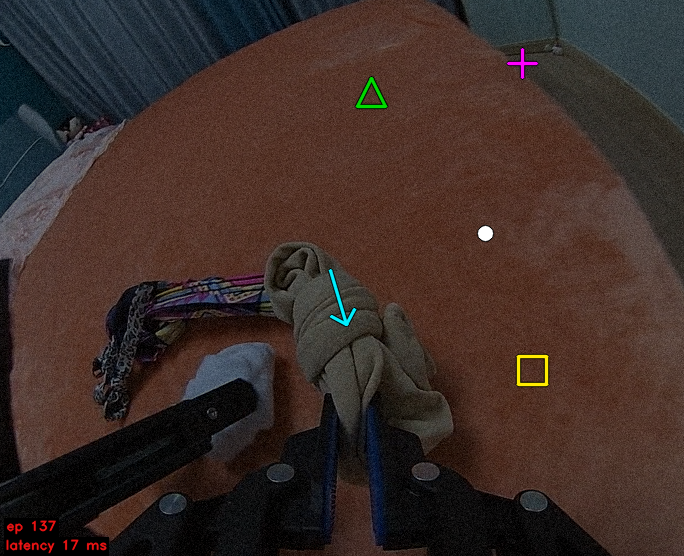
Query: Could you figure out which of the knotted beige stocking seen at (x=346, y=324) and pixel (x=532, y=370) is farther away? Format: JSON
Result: {"value": "pixel (x=532, y=370)"}
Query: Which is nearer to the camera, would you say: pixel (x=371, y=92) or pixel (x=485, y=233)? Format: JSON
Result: {"value": "pixel (x=485, y=233)"}
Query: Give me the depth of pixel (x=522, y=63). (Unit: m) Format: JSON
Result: {"value_m": 1.308}
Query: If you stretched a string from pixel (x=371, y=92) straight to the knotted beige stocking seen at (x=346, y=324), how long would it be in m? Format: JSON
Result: {"value_m": 0.371}
